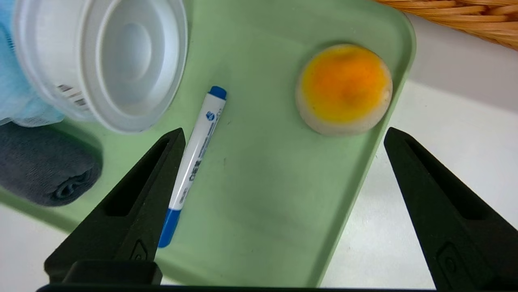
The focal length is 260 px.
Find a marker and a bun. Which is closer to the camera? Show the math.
Marker: pixel (194, 158), depth ≈ 21.7 cm
Bun: pixel (344, 89), depth ≈ 18.5 cm
Compare the depths: 18.5 < 21.7
Answer: bun
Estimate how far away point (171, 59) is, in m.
0.20
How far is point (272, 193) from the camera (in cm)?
22.7
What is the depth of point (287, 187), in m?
0.23
